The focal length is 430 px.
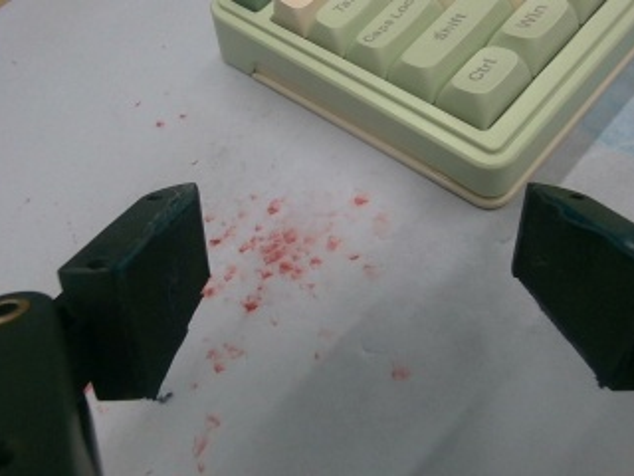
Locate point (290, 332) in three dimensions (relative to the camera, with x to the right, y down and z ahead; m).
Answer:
(-0.008, 0.029, 0.133)

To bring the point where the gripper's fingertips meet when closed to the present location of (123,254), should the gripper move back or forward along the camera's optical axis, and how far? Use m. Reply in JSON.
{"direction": "back", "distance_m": 0.033}

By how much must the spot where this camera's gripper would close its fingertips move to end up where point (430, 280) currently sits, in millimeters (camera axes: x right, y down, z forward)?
(23, 17, 18)

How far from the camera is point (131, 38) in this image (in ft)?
0.802

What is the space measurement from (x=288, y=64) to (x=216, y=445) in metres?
0.129

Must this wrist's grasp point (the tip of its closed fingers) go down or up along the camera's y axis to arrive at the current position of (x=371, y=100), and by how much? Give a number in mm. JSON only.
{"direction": "up", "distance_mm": 39}

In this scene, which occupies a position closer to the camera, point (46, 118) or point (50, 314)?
point (50, 314)

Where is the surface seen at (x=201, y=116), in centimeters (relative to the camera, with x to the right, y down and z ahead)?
(-5.1, -5.4, 19.4)

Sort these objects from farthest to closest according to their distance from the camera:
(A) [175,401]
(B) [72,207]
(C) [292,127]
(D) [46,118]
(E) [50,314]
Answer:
(D) [46,118]
(B) [72,207]
(C) [292,127]
(A) [175,401]
(E) [50,314]

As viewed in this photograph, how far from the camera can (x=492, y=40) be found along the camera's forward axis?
124mm

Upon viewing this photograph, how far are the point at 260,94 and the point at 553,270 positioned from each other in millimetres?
143

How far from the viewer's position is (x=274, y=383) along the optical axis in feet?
0.416

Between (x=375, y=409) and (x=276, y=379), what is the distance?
0.101 feet

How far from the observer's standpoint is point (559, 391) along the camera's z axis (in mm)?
102

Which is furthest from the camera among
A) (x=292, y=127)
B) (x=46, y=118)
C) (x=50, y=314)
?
(x=46, y=118)

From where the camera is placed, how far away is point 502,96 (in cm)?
11.6

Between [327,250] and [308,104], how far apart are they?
6.4 centimetres

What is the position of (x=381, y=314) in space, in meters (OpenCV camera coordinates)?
(0.019, 0.022, 0.126)

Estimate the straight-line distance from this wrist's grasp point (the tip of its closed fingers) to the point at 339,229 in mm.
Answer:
37

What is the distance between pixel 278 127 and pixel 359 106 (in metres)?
0.045

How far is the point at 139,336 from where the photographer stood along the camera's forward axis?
7.6cm

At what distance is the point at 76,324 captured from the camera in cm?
7.3

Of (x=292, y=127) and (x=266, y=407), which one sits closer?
(x=266, y=407)

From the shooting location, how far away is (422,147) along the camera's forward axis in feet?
0.427

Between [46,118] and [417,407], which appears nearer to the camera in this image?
[417,407]

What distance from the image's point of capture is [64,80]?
0.246 m

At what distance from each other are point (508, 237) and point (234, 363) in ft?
0.298
